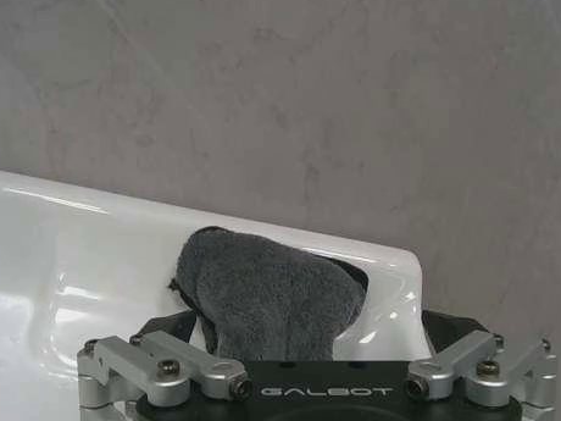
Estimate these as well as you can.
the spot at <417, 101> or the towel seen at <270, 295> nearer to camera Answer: the towel seen at <270, 295>
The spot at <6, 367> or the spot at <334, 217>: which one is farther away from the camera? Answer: the spot at <334, 217>
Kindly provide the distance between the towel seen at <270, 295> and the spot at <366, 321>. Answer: 7.6 centimeters
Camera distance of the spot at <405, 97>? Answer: 27.9 centimeters
